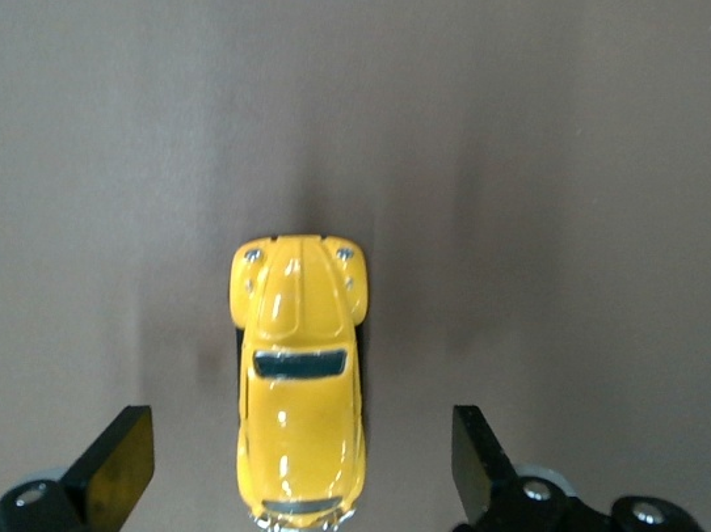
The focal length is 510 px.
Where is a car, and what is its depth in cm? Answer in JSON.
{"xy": [301, 375], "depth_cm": 16.2}
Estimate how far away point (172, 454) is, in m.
0.190
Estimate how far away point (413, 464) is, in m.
0.198
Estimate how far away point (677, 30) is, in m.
0.193
